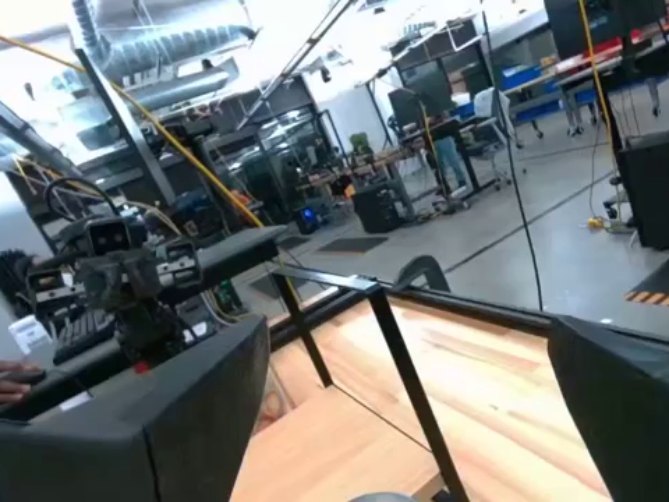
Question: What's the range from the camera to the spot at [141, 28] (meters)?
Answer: 4.110 meters

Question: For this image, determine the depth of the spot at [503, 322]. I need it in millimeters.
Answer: 531 millimeters

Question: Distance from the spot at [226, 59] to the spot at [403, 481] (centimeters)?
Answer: 537.8 centimeters

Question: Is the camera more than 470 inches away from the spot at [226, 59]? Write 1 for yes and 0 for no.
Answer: 0

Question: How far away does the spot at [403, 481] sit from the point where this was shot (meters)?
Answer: 0.301 meters

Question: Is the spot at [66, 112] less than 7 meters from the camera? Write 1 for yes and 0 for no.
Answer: 1

